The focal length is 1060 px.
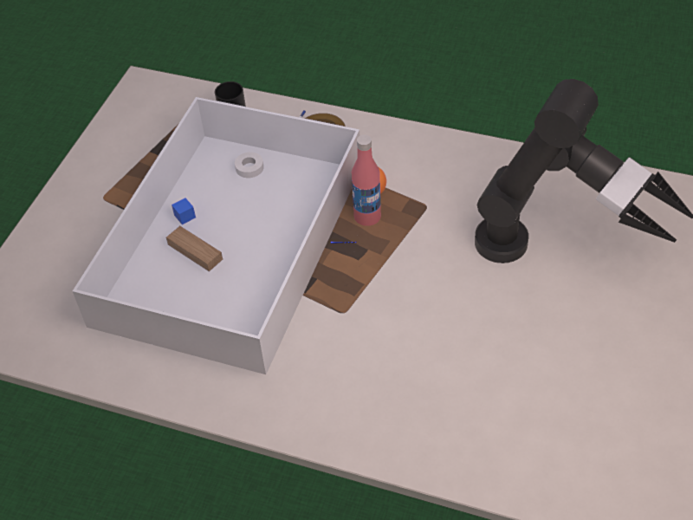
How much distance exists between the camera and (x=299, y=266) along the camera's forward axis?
7.019ft

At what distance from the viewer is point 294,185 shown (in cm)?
241.3

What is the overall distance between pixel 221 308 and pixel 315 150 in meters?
0.47

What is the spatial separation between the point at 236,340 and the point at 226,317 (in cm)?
16.2

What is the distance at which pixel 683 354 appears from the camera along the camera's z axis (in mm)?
2073

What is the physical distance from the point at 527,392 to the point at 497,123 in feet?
6.45

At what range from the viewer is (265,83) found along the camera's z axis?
404.1 centimetres

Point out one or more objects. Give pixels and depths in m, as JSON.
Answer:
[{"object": "block", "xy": [194, 248], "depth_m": 2.268}]

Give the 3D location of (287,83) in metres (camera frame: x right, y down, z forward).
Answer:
(-0.227, -0.674, 4.035)

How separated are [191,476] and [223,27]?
79.99 inches

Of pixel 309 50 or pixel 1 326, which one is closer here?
pixel 1 326

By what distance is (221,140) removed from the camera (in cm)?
252.1

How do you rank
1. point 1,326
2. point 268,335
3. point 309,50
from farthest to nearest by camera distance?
point 309,50 → point 1,326 → point 268,335

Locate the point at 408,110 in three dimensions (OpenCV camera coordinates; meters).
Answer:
(0.229, -0.553, 3.906)

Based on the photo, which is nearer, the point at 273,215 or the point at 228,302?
the point at 228,302

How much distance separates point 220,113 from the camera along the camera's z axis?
8.051 feet

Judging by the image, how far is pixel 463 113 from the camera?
3883 millimetres

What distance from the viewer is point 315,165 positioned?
245.1 cm
